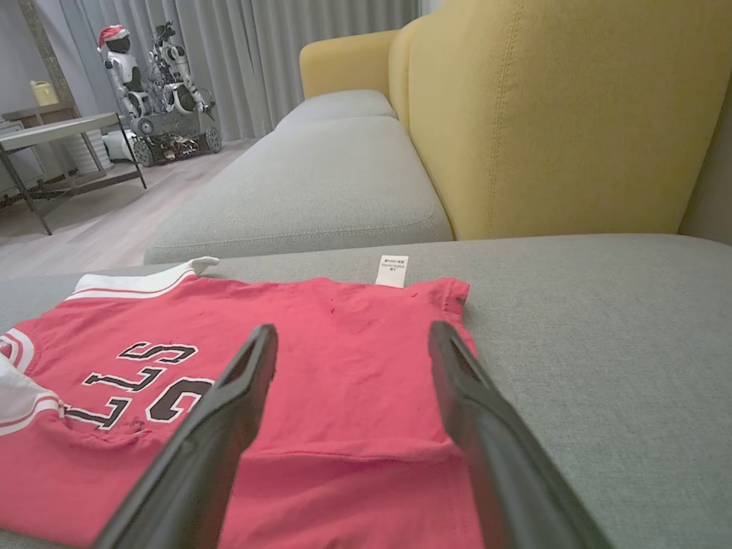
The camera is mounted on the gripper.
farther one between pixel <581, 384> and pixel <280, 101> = Pixel <280, 101>
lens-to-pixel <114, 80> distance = 306.7 centimeters
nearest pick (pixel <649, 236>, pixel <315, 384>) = Pixel <315, 384>
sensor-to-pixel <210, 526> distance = 6.1 centimeters
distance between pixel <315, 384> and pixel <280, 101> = 373.5 centimeters
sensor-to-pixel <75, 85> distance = 314.0 centimeters
